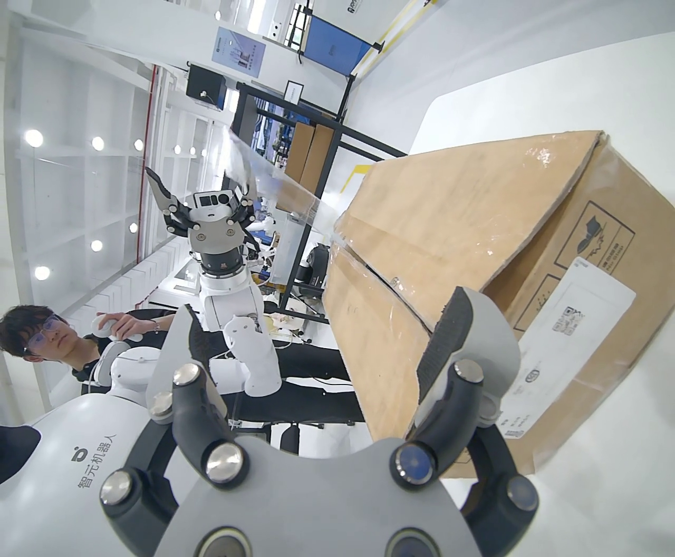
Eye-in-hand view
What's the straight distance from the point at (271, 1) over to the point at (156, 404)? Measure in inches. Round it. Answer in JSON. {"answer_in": 203}
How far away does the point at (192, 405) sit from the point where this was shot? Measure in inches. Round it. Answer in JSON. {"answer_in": 3}
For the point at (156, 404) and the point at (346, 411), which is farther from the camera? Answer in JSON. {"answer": "point at (346, 411)"}
